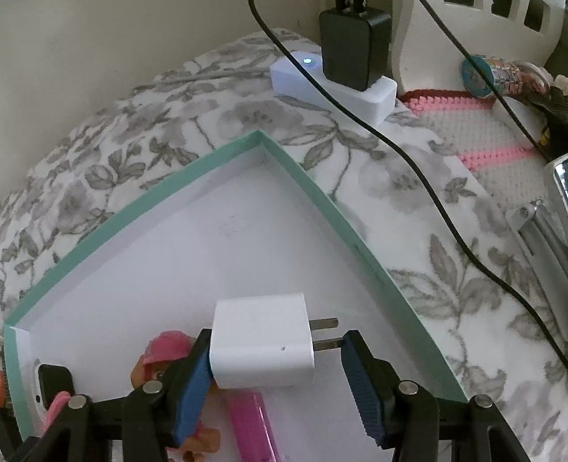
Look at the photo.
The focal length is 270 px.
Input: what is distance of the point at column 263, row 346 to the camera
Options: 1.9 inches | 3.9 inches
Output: 3.9 inches
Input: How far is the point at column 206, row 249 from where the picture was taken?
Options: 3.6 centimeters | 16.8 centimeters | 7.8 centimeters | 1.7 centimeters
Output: 16.8 centimeters
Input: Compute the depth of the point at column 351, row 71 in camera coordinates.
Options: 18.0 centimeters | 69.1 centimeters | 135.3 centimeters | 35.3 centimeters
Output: 18.0 centimeters
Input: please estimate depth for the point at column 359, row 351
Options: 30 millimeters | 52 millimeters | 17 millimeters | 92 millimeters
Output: 92 millimeters
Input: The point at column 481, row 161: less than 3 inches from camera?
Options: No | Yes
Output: No
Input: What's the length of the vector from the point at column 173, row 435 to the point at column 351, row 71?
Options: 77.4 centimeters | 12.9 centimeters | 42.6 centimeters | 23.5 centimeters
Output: 23.5 centimeters
